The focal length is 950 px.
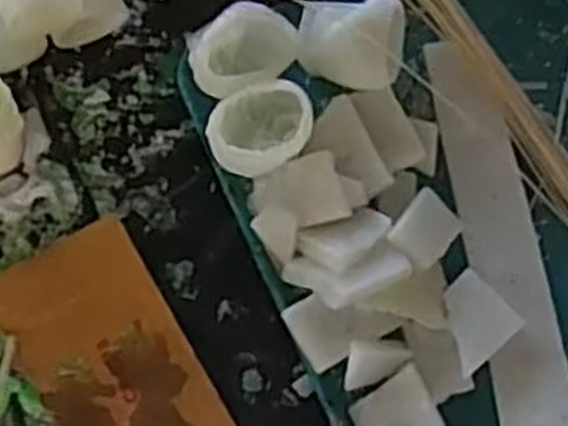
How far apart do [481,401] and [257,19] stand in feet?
1.103

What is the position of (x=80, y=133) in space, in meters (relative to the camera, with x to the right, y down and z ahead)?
(-0.171, -0.067, 0.791)

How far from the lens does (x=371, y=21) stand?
0.738 meters

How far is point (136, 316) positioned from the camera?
2.399ft

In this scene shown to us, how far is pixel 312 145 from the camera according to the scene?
2.478ft

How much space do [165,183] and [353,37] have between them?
0.195m

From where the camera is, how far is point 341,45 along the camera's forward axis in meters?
0.746

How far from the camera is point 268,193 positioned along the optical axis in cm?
75.5

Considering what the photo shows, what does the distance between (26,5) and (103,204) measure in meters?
0.171

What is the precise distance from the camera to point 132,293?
73.7cm

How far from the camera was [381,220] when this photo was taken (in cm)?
72.3

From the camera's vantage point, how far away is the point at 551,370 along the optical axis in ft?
2.326

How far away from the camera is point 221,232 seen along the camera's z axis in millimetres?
772

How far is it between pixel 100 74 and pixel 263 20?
0.160m

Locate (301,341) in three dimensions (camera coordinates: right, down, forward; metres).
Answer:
(0.013, 0.093, 0.705)

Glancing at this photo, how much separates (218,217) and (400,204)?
0.147 m

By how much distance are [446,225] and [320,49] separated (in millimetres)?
170

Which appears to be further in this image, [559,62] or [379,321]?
[559,62]

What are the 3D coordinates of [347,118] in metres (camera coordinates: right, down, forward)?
(0.051, -0.075, 0.754)

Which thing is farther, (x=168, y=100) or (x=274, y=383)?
(x=168, y=100)

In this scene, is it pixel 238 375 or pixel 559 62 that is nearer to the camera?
pixel 238 375
